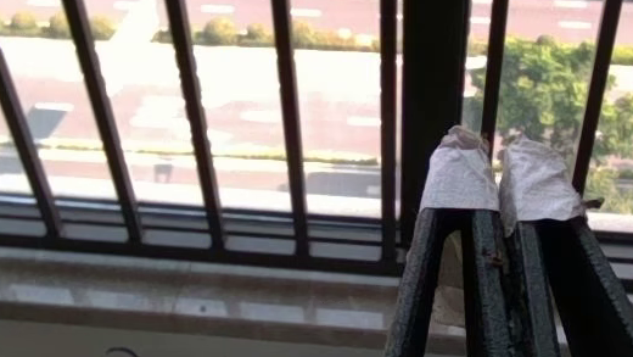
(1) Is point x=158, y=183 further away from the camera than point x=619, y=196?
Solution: yep
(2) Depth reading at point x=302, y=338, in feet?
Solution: It's 3.9 ft away.
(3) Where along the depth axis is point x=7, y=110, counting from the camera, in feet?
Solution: Its depth is about 3.9 ft.
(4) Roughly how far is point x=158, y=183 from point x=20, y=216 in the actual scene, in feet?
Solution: Around 0.8 ft.
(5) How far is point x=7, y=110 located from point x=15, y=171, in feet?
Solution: The distance is about 0.6 ft.
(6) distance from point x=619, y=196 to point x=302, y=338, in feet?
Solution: About 1.7 ft.
